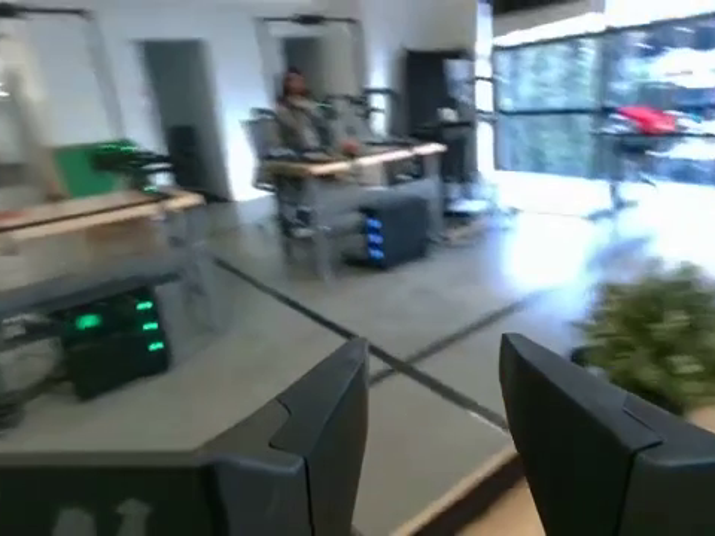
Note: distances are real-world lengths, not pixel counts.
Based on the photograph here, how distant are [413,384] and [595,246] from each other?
101.95 inches

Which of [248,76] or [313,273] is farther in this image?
[248,76]

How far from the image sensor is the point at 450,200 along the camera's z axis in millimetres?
5058

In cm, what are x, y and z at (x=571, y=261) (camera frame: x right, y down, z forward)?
(174.9, -5.4, 383.8)

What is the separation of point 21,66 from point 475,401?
4678 mm

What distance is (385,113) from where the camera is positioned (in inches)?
185.00

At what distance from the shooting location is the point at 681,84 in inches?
160.30

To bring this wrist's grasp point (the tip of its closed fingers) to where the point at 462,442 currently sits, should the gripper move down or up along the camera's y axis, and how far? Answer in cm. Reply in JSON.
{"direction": "down", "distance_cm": 70.5}

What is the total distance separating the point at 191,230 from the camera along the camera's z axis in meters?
3.051

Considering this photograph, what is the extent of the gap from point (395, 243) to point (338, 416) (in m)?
3.974

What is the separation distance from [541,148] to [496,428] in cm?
385.6

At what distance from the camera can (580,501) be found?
2.69 inches

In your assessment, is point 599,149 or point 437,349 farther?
point 599,149

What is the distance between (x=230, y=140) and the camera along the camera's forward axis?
561.5cm

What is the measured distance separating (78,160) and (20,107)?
173.3 centimetres

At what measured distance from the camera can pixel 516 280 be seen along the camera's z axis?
362.3 centimetres

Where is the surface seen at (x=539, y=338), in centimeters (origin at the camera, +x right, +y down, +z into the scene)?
(106.9, 41.4, 275.5)

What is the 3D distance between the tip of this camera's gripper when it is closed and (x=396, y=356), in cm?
266.9

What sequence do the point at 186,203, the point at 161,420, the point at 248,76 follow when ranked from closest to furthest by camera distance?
the point at 161,420
the point at 186,203
the point at 248,76

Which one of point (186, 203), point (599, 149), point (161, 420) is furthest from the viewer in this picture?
point (599, 149)

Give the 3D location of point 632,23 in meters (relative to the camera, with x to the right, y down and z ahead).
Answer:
(2.499, -2.229, 4.222)

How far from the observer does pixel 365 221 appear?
3.941 metres

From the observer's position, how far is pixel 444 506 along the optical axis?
1.716 ft

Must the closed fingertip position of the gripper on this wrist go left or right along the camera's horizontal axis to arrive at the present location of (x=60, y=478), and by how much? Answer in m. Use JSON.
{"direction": "left", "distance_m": 0.039}

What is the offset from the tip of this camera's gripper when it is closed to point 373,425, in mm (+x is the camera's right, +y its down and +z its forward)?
(56, 686, 2052)

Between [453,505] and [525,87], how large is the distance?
17.357ft

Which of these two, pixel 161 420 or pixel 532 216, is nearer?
pixel 161 420
